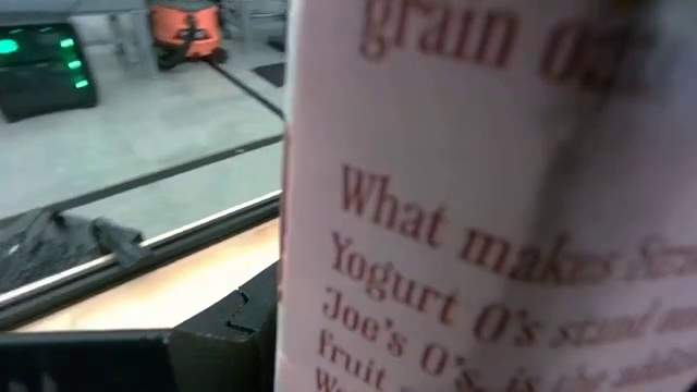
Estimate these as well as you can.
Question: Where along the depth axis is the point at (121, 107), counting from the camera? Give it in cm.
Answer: 215.0 cm

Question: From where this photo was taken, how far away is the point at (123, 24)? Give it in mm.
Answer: 2206 mm

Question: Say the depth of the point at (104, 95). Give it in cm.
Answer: 222.9 cm

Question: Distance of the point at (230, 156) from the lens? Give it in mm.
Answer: 1942 mm

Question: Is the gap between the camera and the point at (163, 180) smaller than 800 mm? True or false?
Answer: False

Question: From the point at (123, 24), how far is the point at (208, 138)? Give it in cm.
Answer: 99.4 cm

